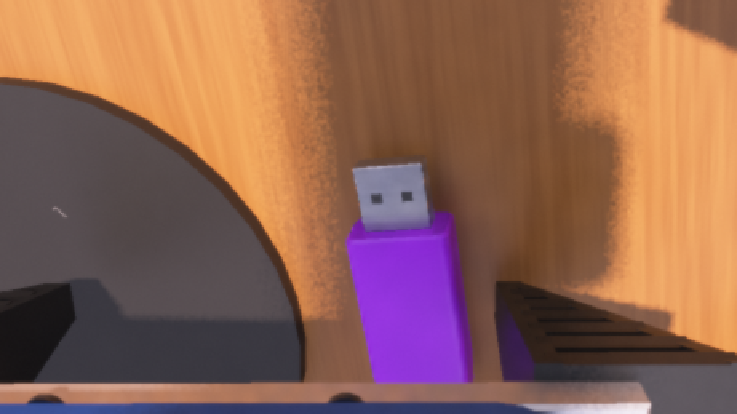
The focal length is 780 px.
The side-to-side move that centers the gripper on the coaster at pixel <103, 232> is 0.035 meters to the left.
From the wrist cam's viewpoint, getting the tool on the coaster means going up.
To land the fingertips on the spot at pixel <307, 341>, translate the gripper 0.002 meters to the right, 0.013 meters down and 0.009 meters forward.
